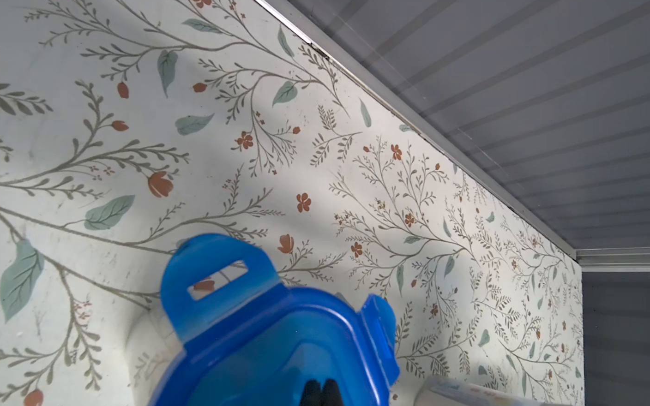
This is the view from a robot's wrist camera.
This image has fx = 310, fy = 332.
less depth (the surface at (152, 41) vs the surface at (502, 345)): surface at (152, 41)
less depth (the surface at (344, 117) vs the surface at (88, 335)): surface at (88, 335)
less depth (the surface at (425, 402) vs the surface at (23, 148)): surface at (23, 148)
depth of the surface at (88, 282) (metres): 0.180
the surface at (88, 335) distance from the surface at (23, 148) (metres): 0.107
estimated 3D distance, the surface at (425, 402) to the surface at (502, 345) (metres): 0.202
